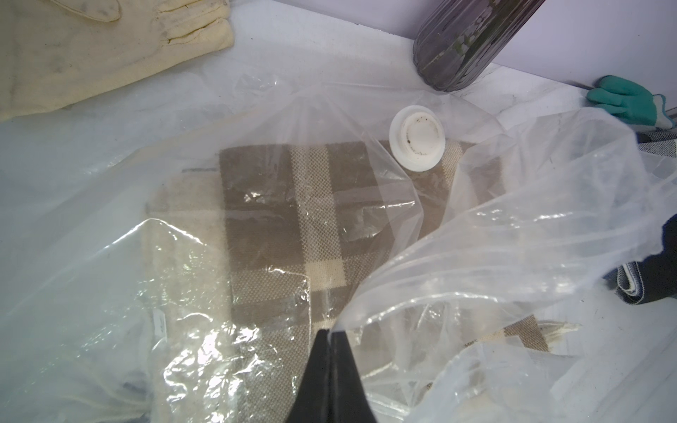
Q: Determine whether the cream glove at pixel (x=91, y=47) is positioned at a distance of less than 13 centimetres from the camera.
A: No
Q: Depth of the spot at (x=89, y=118) from the viewer, in centimetres? Leave out the unit.
A: 23
Q: Tell me which of the spot at (x=317, y=338) and the spot at (x=551, y=370) is more distant from the lens.
A: spot at (x=551, y=370)
Q: Which is further off, the spot at (x=464, y=46) or the spot at (x=365, y=21)?
A: spot at (x=365, y=21)
Q: What's the z-distance of the spot at (x=540, y=338) from the camera, in centimetres? Leave out the unit.
A: 28
Q: Give me the range from the camera to the spot at (x=333, y=157). [centimetres] Leave out the unit.
A: 27
Q: What distance is there between the cream glove at pixel (x=91, y=47) and the spot at (x=317, y=338), in centimetres? Leave out the unit.
A: 35
